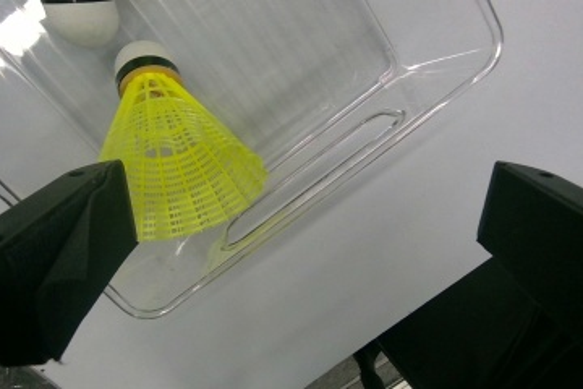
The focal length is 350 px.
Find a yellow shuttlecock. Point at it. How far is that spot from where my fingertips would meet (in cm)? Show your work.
Where the fingertips would meet: at (307, 179), depth ≈ 10.8 cm
Yellow shuttlecock: at (174, 162), depth ≈ 13.9 cm
Ahead = object depth - fingertip depth = 13.9 - 10.8 = 3.1 cm
Right of the fingertips ≈ -5.1 cm
Down from the fingertips ≈ -0.8 cm
Total distance = √(ahead² + right² + down²) = √(3.1² + (-5.1)² + (-0.8)²) = 6.0 cm
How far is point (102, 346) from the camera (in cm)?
20.6
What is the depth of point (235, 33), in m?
0.170
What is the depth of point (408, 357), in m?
0.358
